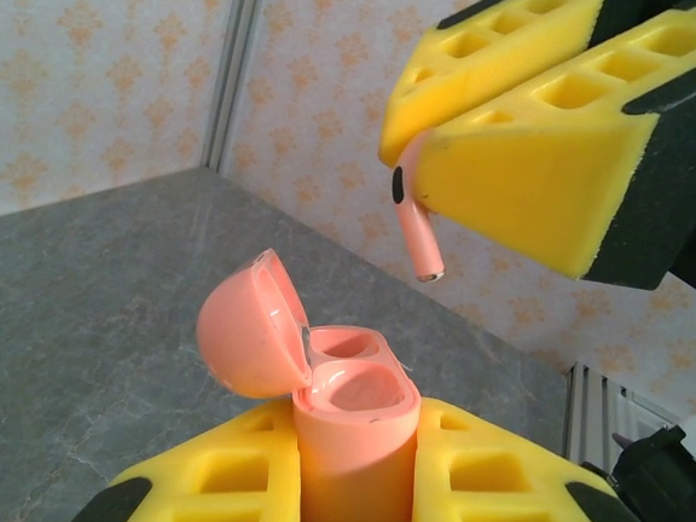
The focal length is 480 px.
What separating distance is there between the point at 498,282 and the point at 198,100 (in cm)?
58.7

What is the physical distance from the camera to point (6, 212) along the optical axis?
59.7 cm

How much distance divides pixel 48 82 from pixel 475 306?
676 mm

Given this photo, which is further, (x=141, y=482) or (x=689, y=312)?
(x=689, y=312)

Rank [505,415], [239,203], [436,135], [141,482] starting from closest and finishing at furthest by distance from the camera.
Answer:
[141,482] < [436,135] < [505,415] < [239,203]

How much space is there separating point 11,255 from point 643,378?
0.849m

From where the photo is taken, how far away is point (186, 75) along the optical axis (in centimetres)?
75.8

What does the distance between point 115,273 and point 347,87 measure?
445 millimetres

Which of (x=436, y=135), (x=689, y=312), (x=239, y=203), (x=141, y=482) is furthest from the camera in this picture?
(x=239, y=203)

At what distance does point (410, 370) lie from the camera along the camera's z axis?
0.590 metres

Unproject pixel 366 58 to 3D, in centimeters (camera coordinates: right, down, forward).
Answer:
(2.9, -31.2, 72.4)

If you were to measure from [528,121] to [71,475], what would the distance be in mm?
412

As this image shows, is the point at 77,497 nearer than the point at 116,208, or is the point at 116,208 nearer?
the point at 77,497

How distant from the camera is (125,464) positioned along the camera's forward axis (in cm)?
38.0

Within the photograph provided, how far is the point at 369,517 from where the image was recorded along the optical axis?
73 millimetres

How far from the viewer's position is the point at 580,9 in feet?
0.354

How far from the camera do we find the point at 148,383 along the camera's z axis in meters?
0.448

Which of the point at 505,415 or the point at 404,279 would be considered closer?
the point at 505,415

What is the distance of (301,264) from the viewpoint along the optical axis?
704 mm

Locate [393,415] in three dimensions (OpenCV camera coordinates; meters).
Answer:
(0.007, 0.023, 0.070)

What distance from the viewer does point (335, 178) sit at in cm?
81.7

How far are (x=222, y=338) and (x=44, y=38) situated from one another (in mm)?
634

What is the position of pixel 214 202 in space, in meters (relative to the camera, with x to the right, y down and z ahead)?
(-0.216, -0.095, 0.769)
